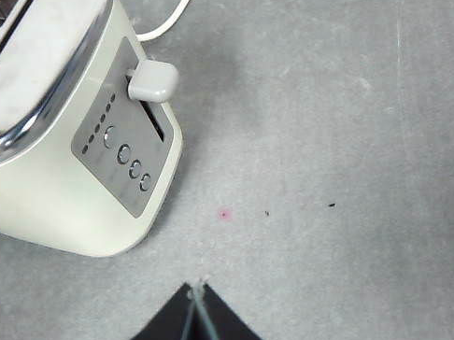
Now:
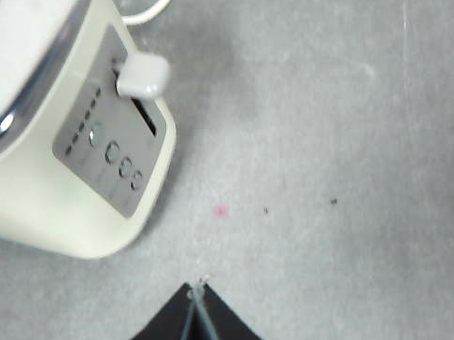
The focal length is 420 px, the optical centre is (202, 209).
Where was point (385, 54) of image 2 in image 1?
[379, 69]
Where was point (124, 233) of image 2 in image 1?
[133, 232]
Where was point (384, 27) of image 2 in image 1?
[379, 44]
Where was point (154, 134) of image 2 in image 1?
[162, 139]
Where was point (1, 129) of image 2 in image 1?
[25, 127]
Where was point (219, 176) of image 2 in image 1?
[223, 181]
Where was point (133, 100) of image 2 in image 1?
[143, 105]
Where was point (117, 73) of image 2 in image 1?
[129, 78]
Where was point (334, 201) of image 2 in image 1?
[332, 204]
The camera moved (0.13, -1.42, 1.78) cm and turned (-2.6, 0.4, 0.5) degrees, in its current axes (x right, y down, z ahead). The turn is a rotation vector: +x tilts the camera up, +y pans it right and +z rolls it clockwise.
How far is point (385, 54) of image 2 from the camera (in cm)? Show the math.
Match in image 1: (379, 69)
Lens distortion: small
Corrected for the turn = (379, 69) rotated by (2.6, -0.4, -0.5) degrees = (377, 46)
Disparity in x = 377 - 385 = -8 px, too small to triangulate
Depth: about 36.3 cm
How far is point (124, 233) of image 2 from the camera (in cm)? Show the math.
Match in image 1: (133, 232)
Lens distortion: small
Corrected for the turn = (133, 232) rotated by (2.6, -0.4, -0.5) degrees = (130, 214)
Disparity in y = 214 - 233 = -19 px
Pixels from centre = 214 - 209 = 5 px
Depth = (focal length * move down - pixels from centre * move ahead) / disparity = (420 * (-1.42) - 5 * 1.78) / (-19) = (-596.4 - 8.9) / (-19) = -605.3 / (-19) = 31.9 cm
